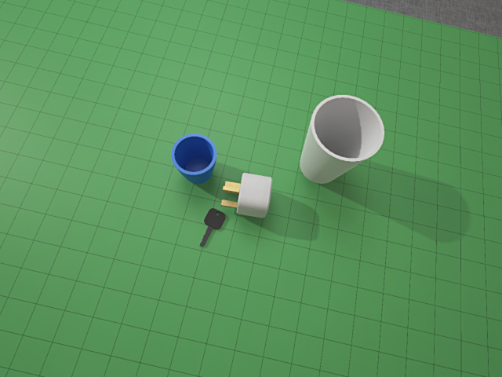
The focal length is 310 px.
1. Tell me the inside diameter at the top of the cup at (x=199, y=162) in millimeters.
41 millimetres
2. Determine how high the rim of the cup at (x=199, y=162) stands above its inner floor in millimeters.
45 millimetres
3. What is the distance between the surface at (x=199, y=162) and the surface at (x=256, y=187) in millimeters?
88 millimetres
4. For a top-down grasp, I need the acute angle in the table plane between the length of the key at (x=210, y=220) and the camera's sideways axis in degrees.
65°
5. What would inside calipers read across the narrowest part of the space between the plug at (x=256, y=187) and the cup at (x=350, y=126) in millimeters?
44 millimetres
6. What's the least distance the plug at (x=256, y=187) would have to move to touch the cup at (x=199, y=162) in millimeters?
18 millimetres
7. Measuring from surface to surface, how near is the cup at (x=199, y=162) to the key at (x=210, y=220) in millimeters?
32 millimetres
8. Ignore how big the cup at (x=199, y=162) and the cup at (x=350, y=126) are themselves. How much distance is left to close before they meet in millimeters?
95 millimetres
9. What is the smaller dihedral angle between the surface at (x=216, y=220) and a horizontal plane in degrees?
0°
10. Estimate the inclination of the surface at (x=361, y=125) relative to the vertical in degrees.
7°
